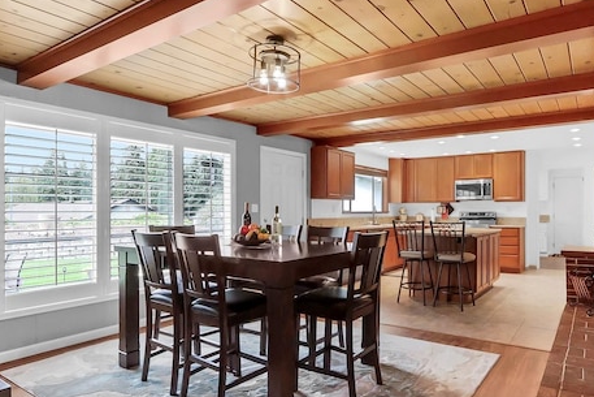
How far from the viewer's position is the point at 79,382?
112 inches

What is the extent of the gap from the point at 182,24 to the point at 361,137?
3.90 m

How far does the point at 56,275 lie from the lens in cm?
352

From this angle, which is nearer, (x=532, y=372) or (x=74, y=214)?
(x=532, y=372)

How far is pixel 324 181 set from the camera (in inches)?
237

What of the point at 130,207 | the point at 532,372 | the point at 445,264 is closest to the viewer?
the point at 532,372

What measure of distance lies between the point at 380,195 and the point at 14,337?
6.55 metres

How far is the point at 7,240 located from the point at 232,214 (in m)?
2.16

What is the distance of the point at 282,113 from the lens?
4.68 meters

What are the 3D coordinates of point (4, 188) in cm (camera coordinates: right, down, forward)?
(-214, -7, 327)

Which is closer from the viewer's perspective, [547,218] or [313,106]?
[313,106]

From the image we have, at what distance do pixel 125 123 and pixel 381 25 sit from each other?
2648 mm

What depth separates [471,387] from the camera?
2.52m

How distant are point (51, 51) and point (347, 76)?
6.60 feet

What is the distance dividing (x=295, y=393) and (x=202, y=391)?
0.59m

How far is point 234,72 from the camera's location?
3.33 m

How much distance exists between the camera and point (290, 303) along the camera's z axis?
7.04 feet

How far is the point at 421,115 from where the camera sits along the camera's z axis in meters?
4.13

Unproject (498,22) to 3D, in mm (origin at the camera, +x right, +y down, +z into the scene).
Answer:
(1163, -1010, 2275)

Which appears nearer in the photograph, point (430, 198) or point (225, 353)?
point (225, 353)

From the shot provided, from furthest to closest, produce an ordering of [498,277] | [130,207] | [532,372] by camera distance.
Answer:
[498,277] → [130,207] → [532,372]

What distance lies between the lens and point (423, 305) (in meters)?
4.69

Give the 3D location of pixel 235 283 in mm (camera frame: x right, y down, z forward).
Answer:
(-425, 605, 2969)
